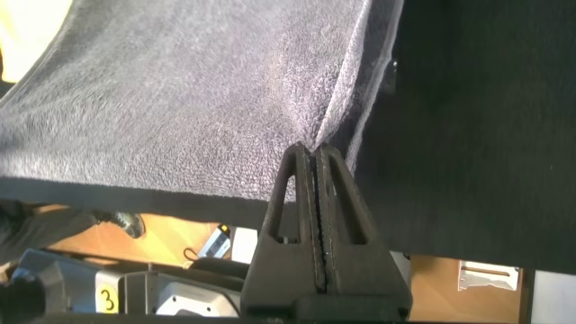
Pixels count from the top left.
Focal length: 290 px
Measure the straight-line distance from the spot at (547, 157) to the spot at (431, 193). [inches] 3.6 inches
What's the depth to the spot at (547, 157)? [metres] 0.237 metres
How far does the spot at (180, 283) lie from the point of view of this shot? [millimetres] 430 millimetres
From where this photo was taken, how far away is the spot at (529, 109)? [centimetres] 23.5 centimetres
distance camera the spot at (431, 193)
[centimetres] 27.7 centimetres
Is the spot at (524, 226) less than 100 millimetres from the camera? No
